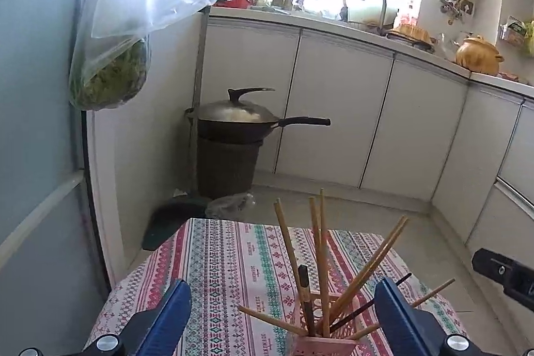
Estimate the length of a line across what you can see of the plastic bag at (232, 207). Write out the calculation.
Actual size: about 16.0 cm
Edges: (205, 213), (255, 202)
Apparent size = sqrt((255 - 205)^2 + (213 - 202)^2) = 51 px
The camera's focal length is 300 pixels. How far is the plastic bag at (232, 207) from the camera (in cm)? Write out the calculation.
Distance from the camera = focal length * actual size / apparent size = 300 * 16.0 / 51 = 94.1 cm
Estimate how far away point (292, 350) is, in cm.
31.6
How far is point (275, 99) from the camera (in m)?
1.176
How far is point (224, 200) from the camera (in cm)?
87.8
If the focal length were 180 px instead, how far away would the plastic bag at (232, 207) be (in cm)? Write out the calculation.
Distance from the camera = focal length * actual size / apparent size = 180 * 16.0 / 51 = 56.5 cm
